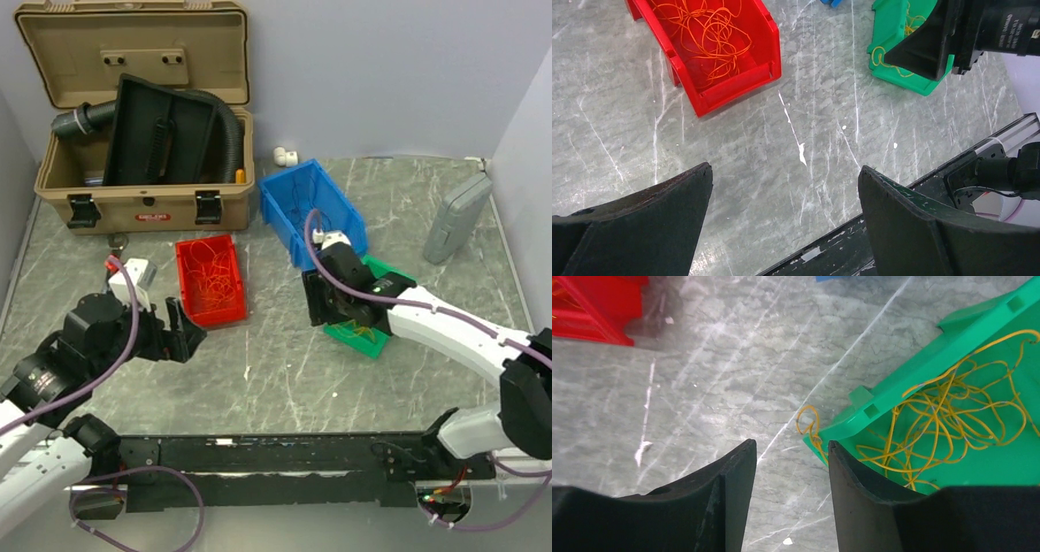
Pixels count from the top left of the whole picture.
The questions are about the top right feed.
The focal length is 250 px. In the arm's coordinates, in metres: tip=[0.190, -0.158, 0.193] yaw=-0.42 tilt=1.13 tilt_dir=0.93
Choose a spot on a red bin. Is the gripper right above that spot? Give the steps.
Red bin: pixel (725, 95)
Spot straight below the gripper: (731, 177)
Error right in the picture ≈ -0.019 m
Error up in the picture ≈ 0.094 m
Picture right, in the arm's axes = (cos(yaw), sin(yaw)) = (cos(-0.42), sin(-0.42)) = (0.913, -0.408)
Picture up, in the arm's axes = (-sin(yaw), cos(yaw)) = (0.408, 0.913)
Move = error right × picture right + error up × picture up = -0.019 × (0.913, -0.408) + 0.094 × (0.408, 0.913) = (0.021, 0.094) m
Target = tip + move = (0.190, -0.158) + (0.021, 0.094) = (0.211, -0.064) m
Distance to move = √(0.021² + 0.094²) = 0.096 m
Lined up (within 0.02 m)? 0.096 ≥ 0.02, so no
